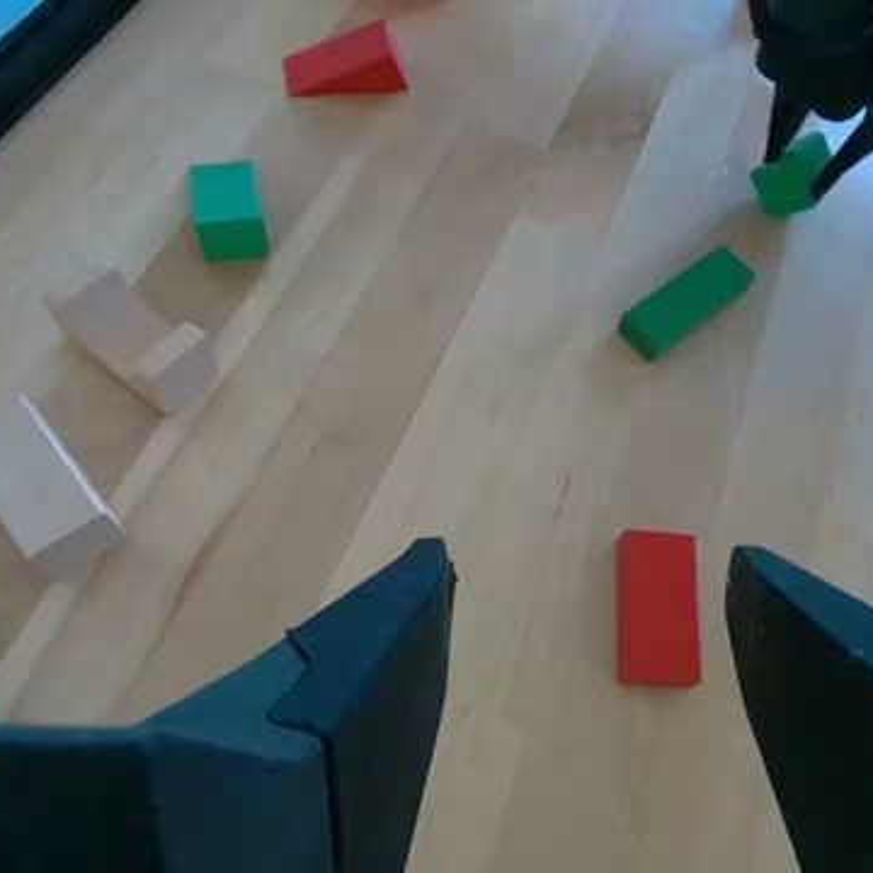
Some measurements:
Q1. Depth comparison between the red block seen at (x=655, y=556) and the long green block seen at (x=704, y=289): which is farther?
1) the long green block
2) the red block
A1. 1) the long green block

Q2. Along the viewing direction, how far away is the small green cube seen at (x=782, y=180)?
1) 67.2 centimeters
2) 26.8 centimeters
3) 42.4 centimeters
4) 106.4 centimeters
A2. 3) 42.4 centimeters

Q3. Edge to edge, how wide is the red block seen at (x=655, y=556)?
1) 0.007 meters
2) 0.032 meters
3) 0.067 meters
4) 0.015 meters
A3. 2) 0.032 meters

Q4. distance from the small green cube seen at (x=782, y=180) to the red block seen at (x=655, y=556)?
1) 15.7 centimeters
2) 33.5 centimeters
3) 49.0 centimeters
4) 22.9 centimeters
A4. 4) 22.9 centimeters

